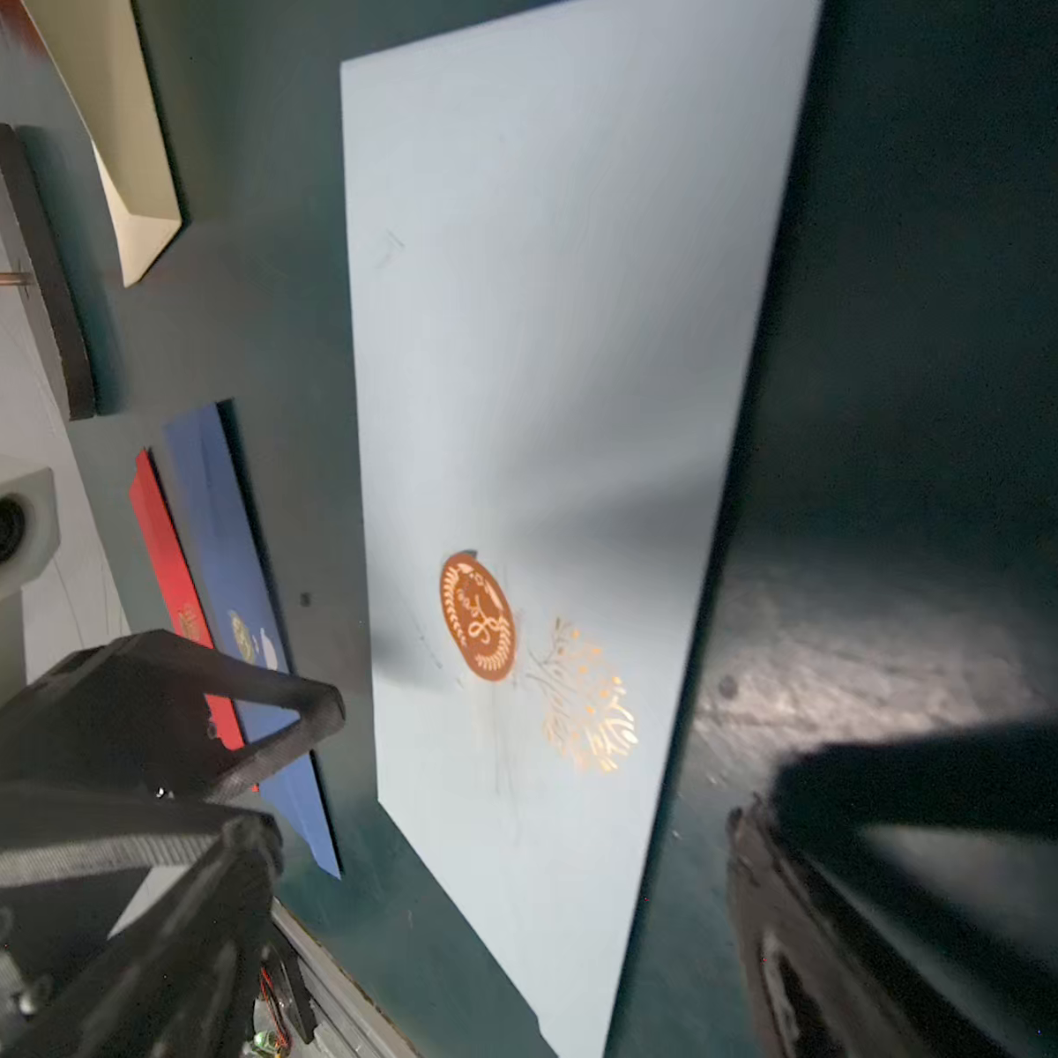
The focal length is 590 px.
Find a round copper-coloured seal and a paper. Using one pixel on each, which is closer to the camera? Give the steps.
Round copper-coloured seal: pixel (473, 600), depth ≈ 14.9 cm
Paper: pixel (568, 145), depth ≈ 9.9 cm
Compare the depths: 9.9 < 14.9
Closer: paper
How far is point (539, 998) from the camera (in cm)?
17.1
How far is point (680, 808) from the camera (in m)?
0.114
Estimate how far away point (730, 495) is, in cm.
9.2
